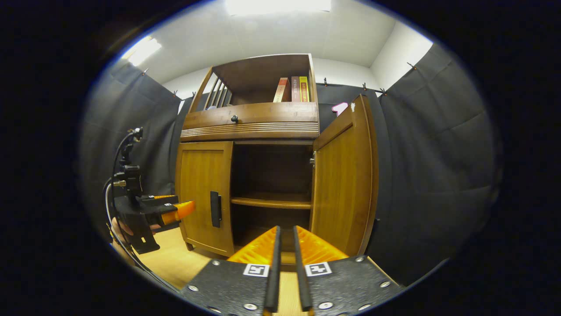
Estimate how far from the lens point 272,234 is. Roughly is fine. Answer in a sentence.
Along the camera's viewing axis, point 272,234 is 5 in out.

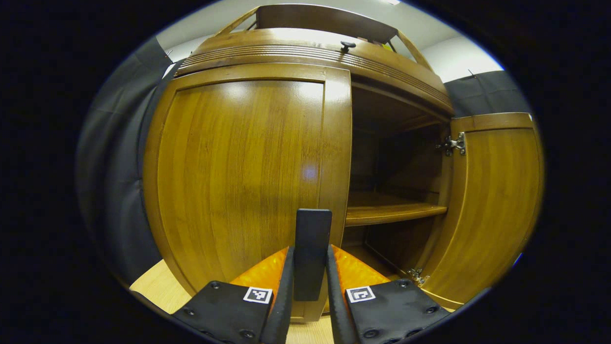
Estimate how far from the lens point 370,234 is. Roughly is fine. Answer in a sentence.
Along the camera's viewing axis, point 370,234 is 21 in out.

